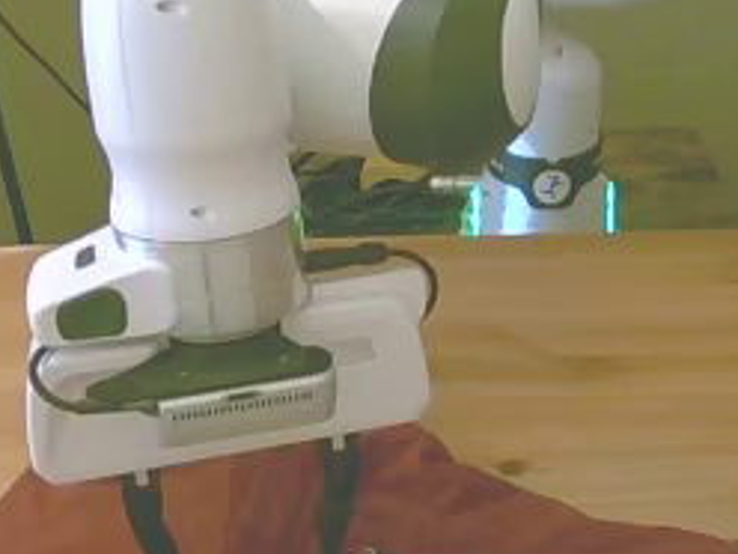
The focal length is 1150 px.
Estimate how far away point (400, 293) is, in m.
0.56
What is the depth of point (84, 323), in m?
0.51
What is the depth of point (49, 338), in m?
0.51
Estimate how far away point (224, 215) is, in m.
0.50
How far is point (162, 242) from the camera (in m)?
0.50
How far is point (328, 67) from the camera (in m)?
0.52
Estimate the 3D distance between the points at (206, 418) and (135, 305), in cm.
7.9
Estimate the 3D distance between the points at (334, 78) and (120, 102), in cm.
10.0
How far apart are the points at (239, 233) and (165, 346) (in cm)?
7.2
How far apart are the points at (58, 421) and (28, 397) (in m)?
0.02
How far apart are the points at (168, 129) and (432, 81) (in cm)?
11.5
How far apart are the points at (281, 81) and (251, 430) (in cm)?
17.5
